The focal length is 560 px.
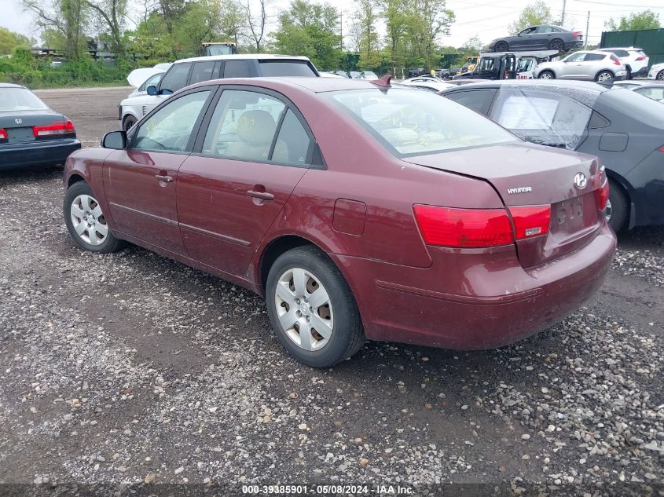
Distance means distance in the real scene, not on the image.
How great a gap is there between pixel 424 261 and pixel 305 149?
1.05 m

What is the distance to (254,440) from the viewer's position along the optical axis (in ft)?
8.92

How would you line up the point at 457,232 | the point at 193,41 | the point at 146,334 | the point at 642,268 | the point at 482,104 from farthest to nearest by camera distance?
the point at 193,41
the point at 482,104
the point at 642,268
the point at 146,334
the point at 457,232

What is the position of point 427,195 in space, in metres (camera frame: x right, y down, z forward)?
(0.44, -0.24, 2.60)

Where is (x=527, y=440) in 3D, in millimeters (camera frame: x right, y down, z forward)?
(927, 912, 2664)

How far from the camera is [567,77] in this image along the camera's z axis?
23.5 metres

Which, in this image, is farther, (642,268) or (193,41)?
(193,41)

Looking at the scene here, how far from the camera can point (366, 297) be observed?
2.87 meters

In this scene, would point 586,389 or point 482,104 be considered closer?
point 586,389

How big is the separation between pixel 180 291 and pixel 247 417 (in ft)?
6.06

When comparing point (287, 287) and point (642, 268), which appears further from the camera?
point (642, 268)

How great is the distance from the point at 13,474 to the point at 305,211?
1846mm

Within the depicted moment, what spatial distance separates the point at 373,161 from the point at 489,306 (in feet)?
3.04

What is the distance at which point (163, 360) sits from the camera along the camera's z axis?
3.45 metres

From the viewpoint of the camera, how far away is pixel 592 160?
3.16 metres

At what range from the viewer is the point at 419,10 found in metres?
62.5

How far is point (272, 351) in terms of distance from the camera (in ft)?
11.6

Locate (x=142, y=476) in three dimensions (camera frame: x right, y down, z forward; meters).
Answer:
(-0.84, 1.01, 2.50)

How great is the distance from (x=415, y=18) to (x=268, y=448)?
6183 centimetres

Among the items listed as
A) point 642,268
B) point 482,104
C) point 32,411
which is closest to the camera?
point 32,411

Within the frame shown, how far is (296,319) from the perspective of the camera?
332 cm

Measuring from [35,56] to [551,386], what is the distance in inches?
2504

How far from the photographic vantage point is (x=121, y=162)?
4527mm
